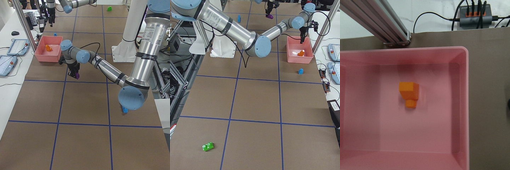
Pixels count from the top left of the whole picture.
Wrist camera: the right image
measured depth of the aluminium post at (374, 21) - 0.30 m
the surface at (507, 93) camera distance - 0.38 m
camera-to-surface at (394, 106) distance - 0.42 m
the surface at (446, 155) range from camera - 0.38 m
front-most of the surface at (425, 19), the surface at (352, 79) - the surface at (352, 79)
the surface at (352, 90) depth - 0.44 m
